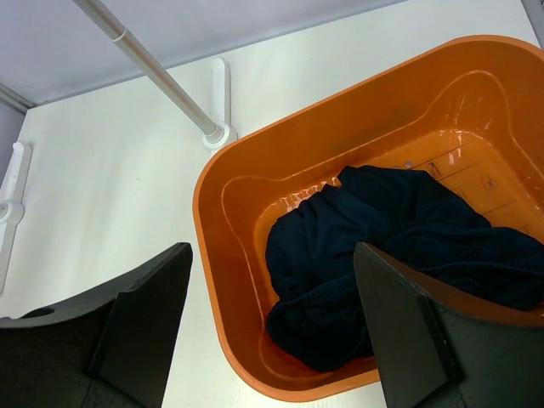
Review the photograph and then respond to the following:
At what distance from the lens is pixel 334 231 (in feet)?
1.268

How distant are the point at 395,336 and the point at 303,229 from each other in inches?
12.50

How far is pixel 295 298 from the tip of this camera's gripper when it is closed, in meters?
0.256

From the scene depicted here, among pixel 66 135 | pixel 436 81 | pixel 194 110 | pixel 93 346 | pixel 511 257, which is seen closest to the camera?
pixel 93 346

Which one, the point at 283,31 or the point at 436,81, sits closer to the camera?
the point at 436,81

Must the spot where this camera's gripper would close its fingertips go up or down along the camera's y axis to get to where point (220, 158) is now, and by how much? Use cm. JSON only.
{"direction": "up", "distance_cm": 7.6}

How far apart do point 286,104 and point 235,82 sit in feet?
0.433

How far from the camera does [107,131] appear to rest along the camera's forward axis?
28.57 inches

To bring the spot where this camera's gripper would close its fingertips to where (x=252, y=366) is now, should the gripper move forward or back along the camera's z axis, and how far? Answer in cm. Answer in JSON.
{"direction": "forward", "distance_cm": 15.3}

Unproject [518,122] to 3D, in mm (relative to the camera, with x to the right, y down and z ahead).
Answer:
(274, -96, 371)

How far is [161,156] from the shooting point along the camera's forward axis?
0.644 m

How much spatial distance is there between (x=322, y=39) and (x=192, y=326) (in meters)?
0.555

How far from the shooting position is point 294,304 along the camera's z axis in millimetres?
358

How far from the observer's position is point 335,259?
38.6cm

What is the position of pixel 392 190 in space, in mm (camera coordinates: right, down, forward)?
(145, -21, 414)

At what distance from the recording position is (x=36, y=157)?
30.42 inches

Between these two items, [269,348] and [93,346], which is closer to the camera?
[93,346]

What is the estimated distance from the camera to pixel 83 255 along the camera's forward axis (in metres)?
0.615

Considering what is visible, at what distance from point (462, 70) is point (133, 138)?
0.598 m

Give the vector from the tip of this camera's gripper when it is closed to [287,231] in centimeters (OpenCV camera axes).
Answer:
(1.7, 1.1, 27.4)

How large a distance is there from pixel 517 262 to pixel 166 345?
0.321 meters

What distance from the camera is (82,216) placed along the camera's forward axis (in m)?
0.653

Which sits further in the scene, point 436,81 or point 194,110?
point 194,110

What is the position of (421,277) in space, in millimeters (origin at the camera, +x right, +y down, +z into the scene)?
(45, 21, 101)

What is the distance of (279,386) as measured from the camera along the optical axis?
28.0 cm

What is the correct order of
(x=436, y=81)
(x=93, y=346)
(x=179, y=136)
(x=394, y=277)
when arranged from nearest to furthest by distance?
1. (x=93, y=346)
2. (x=394, y=277)
3. (x=436, y=81)
4. (x=179, y=136)

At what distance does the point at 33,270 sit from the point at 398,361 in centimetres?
74.8
